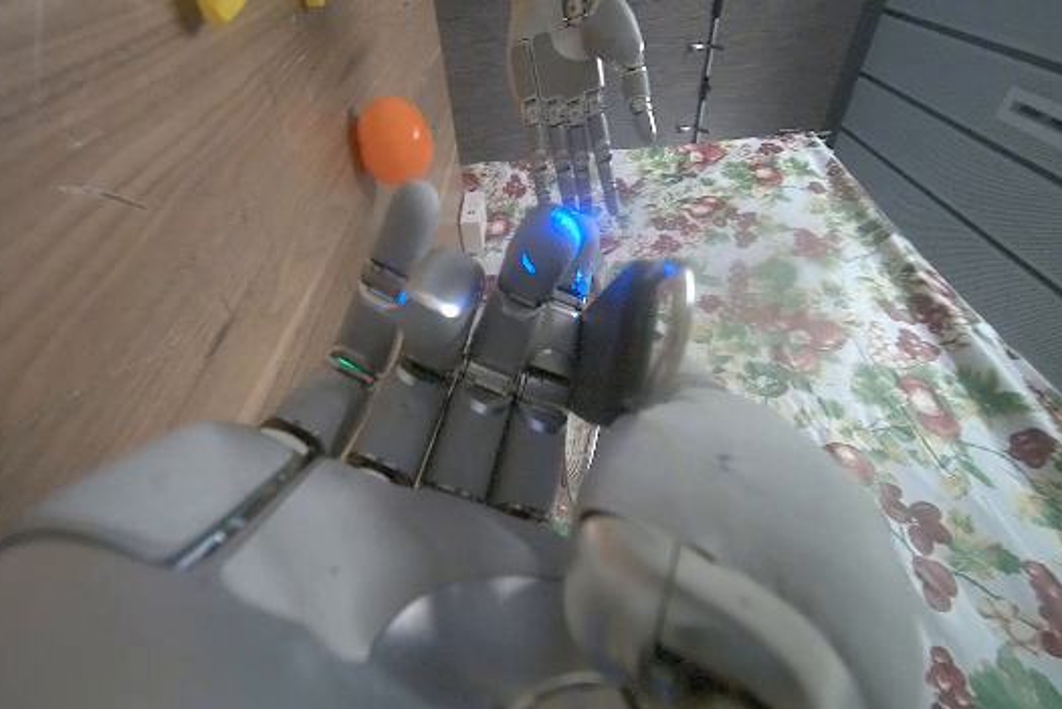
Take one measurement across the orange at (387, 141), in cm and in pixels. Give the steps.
Physical size ~ 6.9 cm
Endpoints: (359, 152), (427, 127)
Apparent size = sqrt((427 - 359)**2 + (152 - 127)**2) = 72 px
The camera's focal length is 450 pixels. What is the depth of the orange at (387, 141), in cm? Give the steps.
Distance from the camera = focal length * physical size / apparent size = 450 * 6.9 / 72 = 43.1 cm
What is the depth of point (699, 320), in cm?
74.7
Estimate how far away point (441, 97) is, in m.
0.852
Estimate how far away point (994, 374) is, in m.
0.604
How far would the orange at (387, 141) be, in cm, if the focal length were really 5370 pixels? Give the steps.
Distance from the camera = focal length * physical size / apparent size = 5370 * 6.9 / 72 = 514.6 cm
